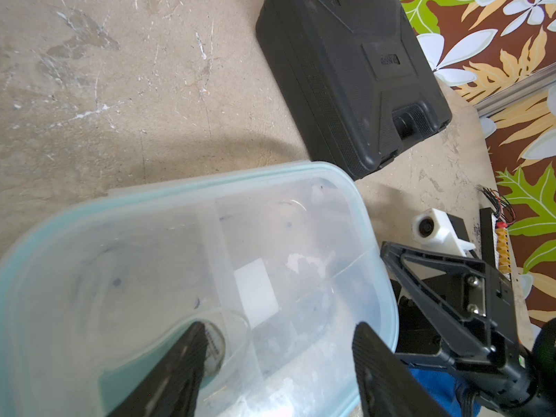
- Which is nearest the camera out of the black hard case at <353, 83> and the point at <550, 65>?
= black hard case at <353, 83>
